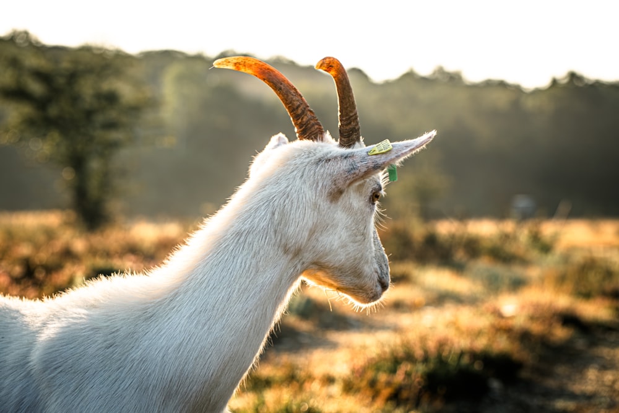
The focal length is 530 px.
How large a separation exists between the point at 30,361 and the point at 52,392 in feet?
0.59

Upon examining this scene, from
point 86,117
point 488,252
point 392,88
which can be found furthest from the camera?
point 392,88

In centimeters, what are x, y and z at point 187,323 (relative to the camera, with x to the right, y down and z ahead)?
(-48, 46, 208)

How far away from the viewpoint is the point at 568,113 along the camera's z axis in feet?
205

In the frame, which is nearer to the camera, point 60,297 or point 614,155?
point 60,297

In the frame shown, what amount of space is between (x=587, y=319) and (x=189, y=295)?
26.3ft

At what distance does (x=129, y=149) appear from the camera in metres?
43.7

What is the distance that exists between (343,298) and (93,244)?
32.9ft

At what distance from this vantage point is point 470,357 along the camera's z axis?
6195mm

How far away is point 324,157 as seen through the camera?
228 cm

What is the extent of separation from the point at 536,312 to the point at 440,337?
2.58 meters

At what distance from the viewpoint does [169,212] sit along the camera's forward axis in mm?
48719

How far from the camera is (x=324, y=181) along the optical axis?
2.24m

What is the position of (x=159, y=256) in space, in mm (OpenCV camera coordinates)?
(-3302, 1103, 11758)

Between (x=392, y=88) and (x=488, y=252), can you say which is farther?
(x=392, y=88)

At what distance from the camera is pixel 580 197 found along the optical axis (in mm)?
56750

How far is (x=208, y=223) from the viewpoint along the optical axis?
2363 mm

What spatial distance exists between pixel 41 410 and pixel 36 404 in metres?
0.04

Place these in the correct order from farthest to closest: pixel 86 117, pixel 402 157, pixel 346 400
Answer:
pixel 86 117
pixel 346 400
pixel 402 157

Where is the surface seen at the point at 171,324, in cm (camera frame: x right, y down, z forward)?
(-54, 46, 210)

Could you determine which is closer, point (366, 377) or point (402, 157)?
point (402, 157)

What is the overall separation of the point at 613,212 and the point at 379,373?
169 ft

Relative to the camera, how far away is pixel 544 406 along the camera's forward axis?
5.40m
